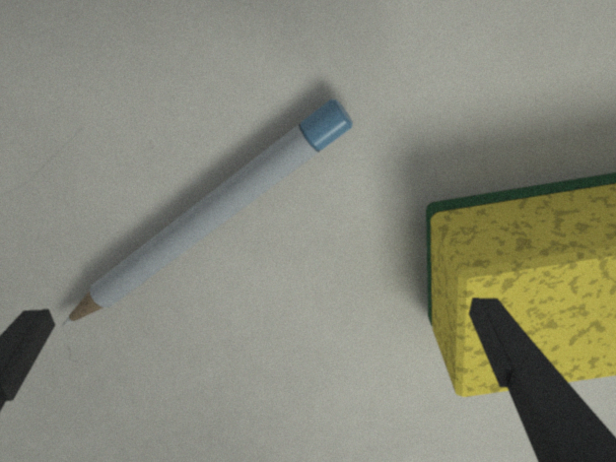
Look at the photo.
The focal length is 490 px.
Prompt: Of the sponge at (583, 272) and pixel (129, 260), which lies nearer to the camera?
Response: sponge at (583, 272)

Prompt: Quick one: depth of the pen at (218, 206) in centimetres?
Response: 16.1

Prompt: distance camera pixel (498, 166)
I need it in centimetres.
Response: 17.1

